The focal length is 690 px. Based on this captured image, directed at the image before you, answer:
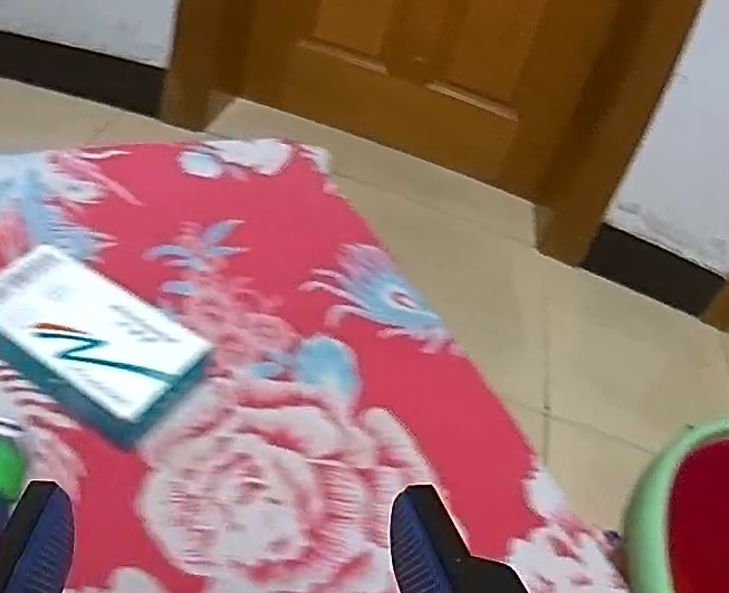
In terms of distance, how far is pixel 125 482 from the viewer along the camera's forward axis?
0.221 meters

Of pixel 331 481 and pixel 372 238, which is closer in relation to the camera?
pixel 331 481

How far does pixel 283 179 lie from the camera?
1.295 ft

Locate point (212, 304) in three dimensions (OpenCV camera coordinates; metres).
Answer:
(-0.067, 0.003, 0.299)

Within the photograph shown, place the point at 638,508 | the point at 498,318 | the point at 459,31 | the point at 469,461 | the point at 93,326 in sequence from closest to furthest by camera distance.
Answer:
the point at 93,326 → the point at 469,461 → the point at 638,508 → the point at 498,318 → the point at 459,31

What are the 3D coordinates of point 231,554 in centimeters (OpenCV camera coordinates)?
(-4.2, 8.5, 21.4)

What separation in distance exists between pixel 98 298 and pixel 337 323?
0.360 ft

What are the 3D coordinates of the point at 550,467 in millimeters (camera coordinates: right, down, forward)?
(302, 265, 1047)

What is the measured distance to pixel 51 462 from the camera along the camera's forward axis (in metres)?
0.216

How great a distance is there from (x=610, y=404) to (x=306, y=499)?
3.542 feet

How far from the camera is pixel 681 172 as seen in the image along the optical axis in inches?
52.04

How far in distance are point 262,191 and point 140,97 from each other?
1.219m

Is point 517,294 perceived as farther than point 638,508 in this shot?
Yes

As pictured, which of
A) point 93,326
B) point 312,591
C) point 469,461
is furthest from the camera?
point 469,461

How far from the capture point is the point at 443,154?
1623mm

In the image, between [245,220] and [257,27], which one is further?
[257,27]

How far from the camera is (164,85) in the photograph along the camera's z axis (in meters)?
1.425

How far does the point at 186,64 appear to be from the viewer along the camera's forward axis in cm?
137.5

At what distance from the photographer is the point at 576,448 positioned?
1096mm

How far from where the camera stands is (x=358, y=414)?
276mm

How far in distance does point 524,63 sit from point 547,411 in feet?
2.556

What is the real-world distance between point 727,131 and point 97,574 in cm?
140.5

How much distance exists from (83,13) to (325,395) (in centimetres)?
139.1
